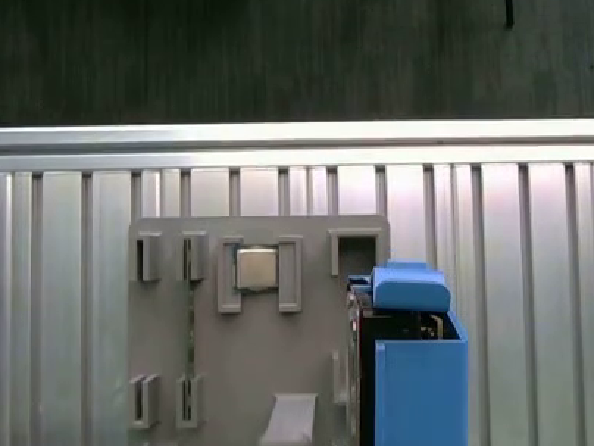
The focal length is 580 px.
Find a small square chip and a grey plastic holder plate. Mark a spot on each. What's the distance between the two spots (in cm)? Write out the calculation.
Small square chip: pixel (259, 273), depth ≈ 44.9 cm
Grey plastic holder plate: pixel (259, 362), depth ≈ 45.4 cm
Gap in the image plane ≈ 7.1 cm
Depth gap = 45.4 − 44.9 = 0.5 cm
Straight-line distance = √(gap in the image plane² + depth gap²) = √(7.1² + 0.5²) = 7.1 cm
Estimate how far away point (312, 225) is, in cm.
46.3
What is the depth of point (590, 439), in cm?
47.0
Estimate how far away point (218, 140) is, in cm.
47.0
